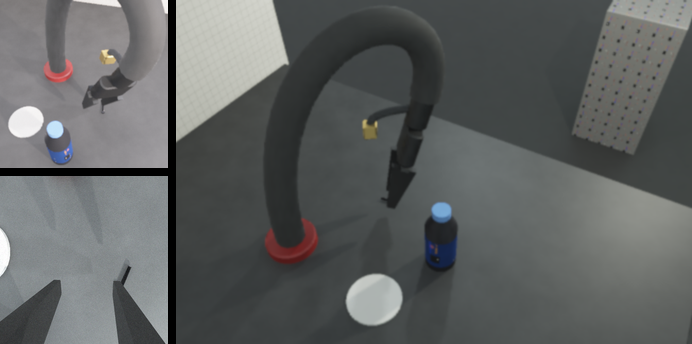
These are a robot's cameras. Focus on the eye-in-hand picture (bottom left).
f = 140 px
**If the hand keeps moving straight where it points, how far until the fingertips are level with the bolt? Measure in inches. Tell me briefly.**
Looking down the gripper's axis, the fingertips are behind the bolt by 1.2 inches.

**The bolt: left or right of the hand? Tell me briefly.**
Compared with the jaws, the bolt is off to the right.

